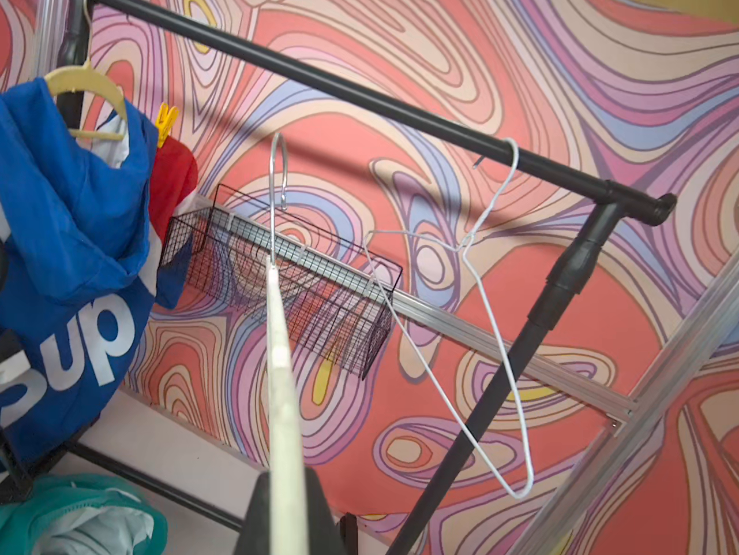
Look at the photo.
- Tell me the distance from the viewpoint to the point at 398,248. Answer in metres.
- Around 0.733 meters.
- distance from the point at 716,469 to the point at 231,269 (metres)?
- Around 0.765 meters, point to point.
- Let me know the depth of the point at 238,362. Answer in metres.
- 0.807 meters or so.
